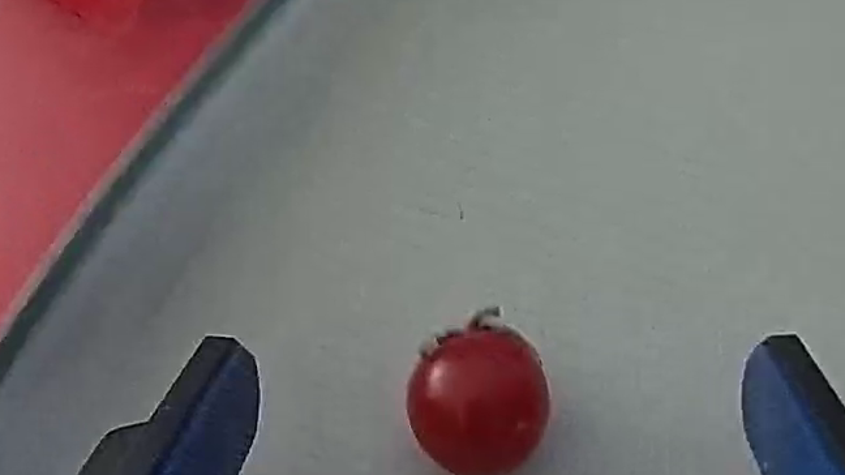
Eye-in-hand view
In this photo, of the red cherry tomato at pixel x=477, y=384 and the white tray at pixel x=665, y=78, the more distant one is the white tray.
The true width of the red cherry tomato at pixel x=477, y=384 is 0.9 in.
